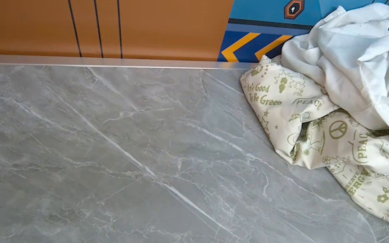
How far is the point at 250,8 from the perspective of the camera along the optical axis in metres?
0.511

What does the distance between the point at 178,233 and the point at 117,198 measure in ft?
0.315

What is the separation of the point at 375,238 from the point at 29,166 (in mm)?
534

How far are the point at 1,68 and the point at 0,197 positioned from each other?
0.699ft

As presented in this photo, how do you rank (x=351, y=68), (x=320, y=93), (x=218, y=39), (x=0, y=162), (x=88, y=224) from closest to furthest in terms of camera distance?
(x=88, y=224) → (x=0, y=162) → (x=351, y=68) → (x=320, y=93) → (x=218, y=39)

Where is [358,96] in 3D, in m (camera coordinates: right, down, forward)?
(0.247, -0.034, 0.366)

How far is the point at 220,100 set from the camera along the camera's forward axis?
49.6 centimetres

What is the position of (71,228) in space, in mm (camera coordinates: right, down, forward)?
(-151, 127, 322)

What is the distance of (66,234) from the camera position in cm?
31.8

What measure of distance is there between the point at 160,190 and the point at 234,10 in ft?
1.143

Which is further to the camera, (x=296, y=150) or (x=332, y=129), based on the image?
(x=296, y=150)

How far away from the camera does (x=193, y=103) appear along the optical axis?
479mm

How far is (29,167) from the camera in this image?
361mm

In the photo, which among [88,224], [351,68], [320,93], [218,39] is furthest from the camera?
[218,39]

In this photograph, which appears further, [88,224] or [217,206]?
[217,206]

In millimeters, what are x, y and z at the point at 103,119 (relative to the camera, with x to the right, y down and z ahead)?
(-142, 0, 425)

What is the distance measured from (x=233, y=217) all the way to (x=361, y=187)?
9.27 inches

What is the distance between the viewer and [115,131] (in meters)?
0.416

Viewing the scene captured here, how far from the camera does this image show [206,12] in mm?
502

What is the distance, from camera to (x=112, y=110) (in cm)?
43.9

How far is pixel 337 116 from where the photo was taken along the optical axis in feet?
1.305

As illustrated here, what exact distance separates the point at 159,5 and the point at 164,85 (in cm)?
12.5

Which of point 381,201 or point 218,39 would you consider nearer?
point 381,201
